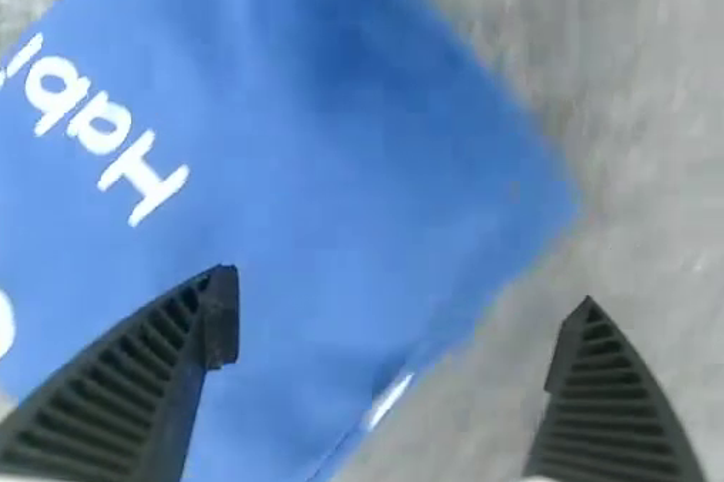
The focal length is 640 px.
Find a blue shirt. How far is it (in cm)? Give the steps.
Pixel: (284, 124)
Endpoints: (41, 18), (413, 376)
Span in pixels = √((413 - 41)² + (376 - 18)²) = 516 px
Real span ≈ 15.7 cm
Depth = focal length · real span / span in pixels = 640 · 15.7 / 516 = 19.5 cm
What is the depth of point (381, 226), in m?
0.19
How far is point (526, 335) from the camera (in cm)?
20.0
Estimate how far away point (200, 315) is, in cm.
11.6
